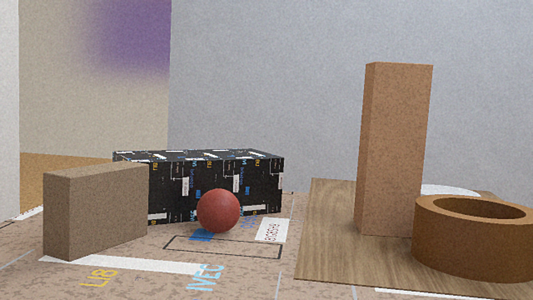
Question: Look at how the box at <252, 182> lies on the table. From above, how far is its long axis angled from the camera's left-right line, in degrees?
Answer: 31

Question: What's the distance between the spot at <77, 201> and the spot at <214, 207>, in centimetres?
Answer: 13

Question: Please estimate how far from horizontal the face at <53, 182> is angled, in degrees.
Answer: 90

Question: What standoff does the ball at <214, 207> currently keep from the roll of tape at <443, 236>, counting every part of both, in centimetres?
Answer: 16

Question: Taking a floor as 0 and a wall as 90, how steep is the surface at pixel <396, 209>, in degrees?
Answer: 90

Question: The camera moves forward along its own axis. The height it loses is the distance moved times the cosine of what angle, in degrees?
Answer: 83

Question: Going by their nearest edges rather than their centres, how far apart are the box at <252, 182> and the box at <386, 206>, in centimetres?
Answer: 8

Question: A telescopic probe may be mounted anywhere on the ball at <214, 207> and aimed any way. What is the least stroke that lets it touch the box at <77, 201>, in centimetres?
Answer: 5

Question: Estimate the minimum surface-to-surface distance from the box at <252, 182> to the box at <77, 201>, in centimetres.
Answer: 1

